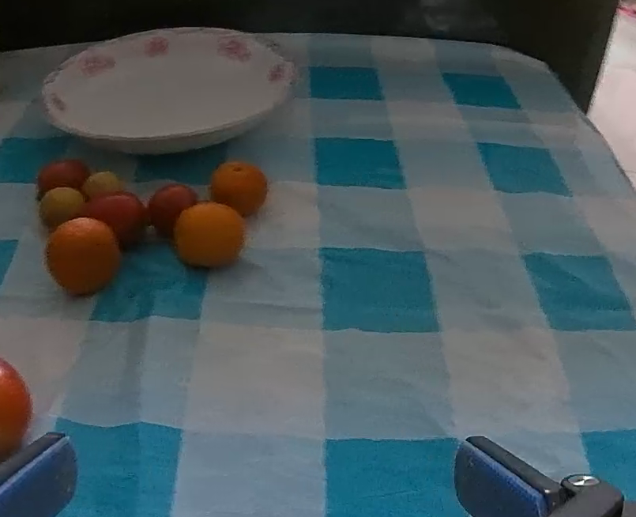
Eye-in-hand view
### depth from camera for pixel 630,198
34.9 centimeters

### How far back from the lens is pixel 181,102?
38.6 centimeters

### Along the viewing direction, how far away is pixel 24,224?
29.5 centimeters

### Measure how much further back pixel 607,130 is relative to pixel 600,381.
90.5 centimeters

